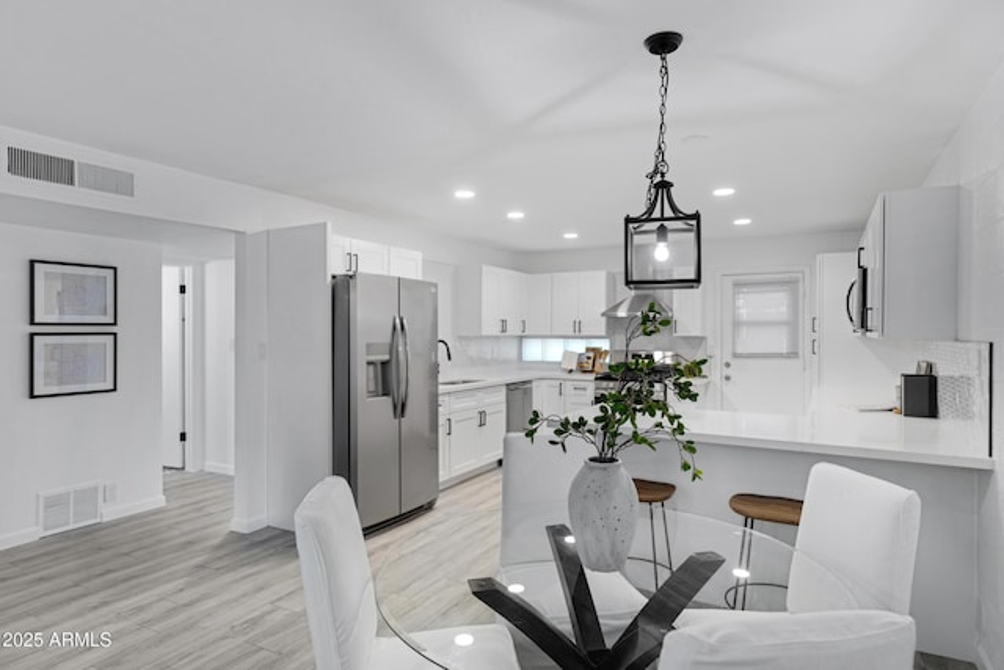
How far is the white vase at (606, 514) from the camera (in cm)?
165.4
